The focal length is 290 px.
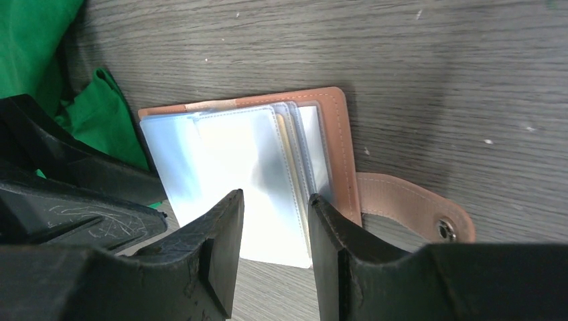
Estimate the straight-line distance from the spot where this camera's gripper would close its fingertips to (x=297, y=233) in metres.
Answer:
0.03

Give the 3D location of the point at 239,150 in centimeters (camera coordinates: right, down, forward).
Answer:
(-2.2, -0.8, 15.8)

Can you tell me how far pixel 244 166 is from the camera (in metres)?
0.16

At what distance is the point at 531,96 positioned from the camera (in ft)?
0.30

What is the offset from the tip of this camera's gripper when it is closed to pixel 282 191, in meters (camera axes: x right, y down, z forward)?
(0.004, -0.003, 0.005)

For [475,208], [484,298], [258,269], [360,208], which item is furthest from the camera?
[258,269]

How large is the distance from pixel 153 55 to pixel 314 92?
0.11 m

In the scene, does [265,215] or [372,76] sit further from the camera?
[265,215]

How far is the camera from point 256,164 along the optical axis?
156mm

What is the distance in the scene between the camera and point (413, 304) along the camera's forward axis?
40 mm

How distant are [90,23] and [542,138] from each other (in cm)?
26.1

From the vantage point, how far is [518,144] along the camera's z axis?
98 mm

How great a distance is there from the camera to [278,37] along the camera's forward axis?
13.0cm

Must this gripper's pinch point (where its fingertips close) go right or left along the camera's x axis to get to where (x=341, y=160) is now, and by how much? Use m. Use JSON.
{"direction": "right", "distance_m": 0.031}

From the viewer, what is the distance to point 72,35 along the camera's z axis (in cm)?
22.0

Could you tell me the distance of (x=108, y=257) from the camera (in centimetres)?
3.8

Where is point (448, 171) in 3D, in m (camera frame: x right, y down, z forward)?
(0.066, 0.003, 0.114)

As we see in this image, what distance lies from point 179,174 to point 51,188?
0.07 m

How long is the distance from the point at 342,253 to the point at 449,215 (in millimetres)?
71

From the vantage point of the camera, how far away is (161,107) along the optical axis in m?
0.20

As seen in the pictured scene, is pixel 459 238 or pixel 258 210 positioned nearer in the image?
pixel 459 238

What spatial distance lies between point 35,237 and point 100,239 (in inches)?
1.24

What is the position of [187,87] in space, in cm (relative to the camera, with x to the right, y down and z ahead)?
(-5.6, -4.7, 17.4)

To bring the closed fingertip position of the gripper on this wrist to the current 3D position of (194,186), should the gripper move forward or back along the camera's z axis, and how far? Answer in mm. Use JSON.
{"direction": "forward", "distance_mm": 44}

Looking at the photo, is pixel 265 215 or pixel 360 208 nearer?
pixel 360 208

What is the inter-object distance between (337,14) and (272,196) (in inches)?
3.69

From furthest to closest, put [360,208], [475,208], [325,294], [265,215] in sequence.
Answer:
[265,215] > [360,208] > [475,208] > [325,294]
